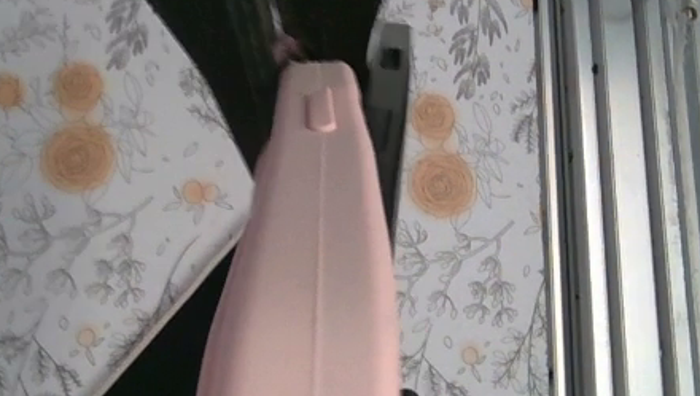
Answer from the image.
Quick one: depth of the pink phone case at 307,323?
6.9 cm.

Checking: how far is the spot at 486,339 from the pink phone case at 307,323?
33.3 cm.

depth from camera for the spot at 525,188
41.0 cm.

The spot at 326,258 is how far from the camera?
7.3 cm.

Find the distance between the spot at 326,258 and the spot at 532,366.
34.1 cm.

how far away is the spot at 153,78 from the camera in this shot
38.2 cm.

does the spot at 509,72 sit further than 80 cm away from the lens
Nope.

Estimate the camera's range to the spot at 142,205.
36.6 cm.

